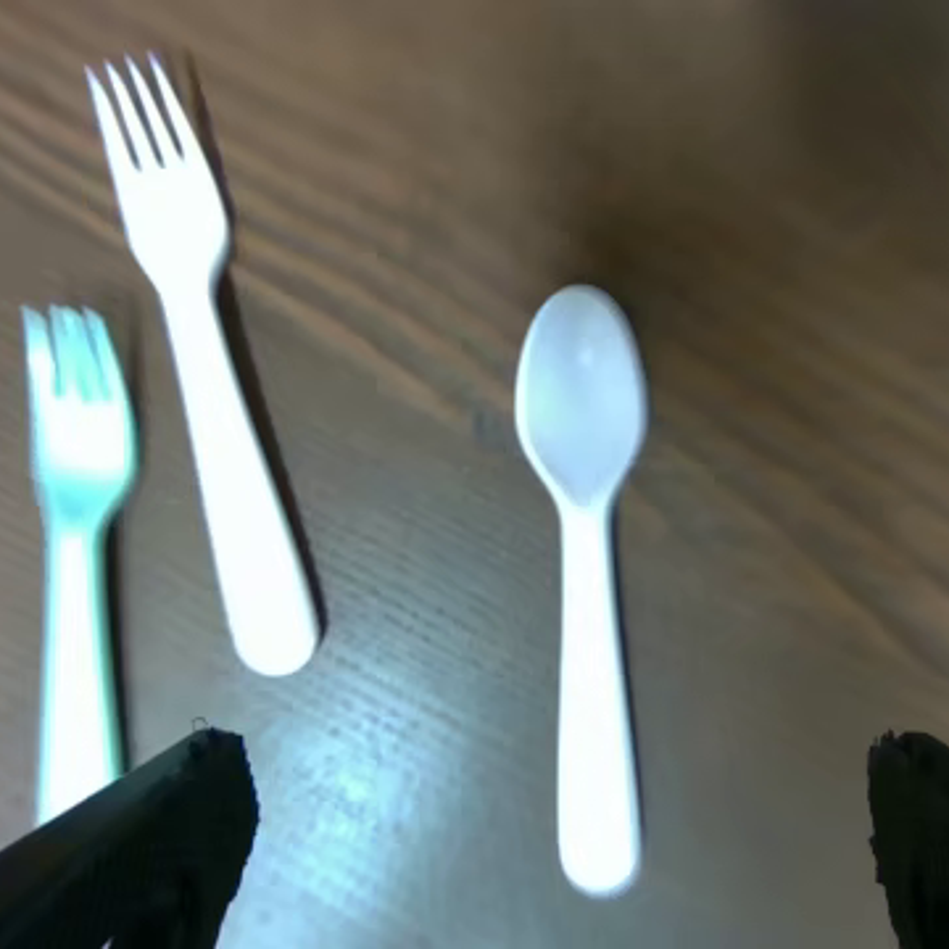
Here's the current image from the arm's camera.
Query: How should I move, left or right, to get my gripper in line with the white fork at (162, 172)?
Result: left
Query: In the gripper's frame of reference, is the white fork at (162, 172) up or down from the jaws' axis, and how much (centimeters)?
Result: up by 4.5cm
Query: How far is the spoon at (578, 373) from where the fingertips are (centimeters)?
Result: approx. 14.0cm
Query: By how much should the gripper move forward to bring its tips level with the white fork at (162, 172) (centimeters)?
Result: approx. 16.6cm
